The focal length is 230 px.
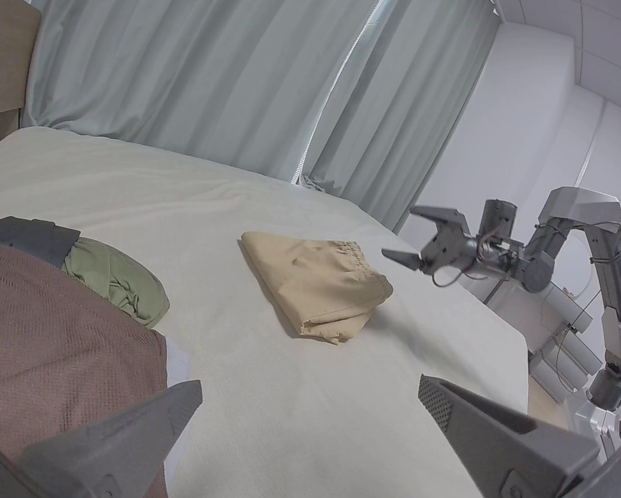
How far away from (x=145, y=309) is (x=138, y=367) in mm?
81

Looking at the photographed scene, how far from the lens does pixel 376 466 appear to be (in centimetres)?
17.8

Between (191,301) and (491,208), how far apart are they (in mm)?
456

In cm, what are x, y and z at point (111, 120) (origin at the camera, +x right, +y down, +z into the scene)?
(-81.8, -55.0, 70.8)

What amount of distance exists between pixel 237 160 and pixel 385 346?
1.16 metres

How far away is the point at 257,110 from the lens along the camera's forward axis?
3.529 feet

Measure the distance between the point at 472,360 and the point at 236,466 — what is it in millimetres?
554

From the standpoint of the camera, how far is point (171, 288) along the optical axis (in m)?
0.28

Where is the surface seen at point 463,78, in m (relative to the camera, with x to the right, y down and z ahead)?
(1.361, -1.536, 1.591)

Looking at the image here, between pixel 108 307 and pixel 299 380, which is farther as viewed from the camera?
pixel 299 380

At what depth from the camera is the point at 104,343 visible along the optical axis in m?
0.13

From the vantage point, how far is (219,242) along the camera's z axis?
0.43m

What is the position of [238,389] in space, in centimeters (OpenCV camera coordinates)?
(-7.3, 14.1, 20.5)

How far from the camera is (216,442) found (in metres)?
0.15

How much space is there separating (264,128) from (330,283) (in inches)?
41.63

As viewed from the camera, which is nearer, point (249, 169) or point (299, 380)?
point (299, 380)

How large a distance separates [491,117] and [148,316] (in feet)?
8.84

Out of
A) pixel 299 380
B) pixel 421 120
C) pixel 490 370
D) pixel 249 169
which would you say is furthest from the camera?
pixel 421 120

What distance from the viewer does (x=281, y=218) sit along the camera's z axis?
2.333ft

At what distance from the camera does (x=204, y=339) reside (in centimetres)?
23.9

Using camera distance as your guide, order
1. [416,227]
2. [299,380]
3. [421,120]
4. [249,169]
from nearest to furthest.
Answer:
[299,380] → [249,169] → [421,120] → [416,227]

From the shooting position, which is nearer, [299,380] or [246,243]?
[299,380]

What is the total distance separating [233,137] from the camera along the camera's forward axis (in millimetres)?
1096
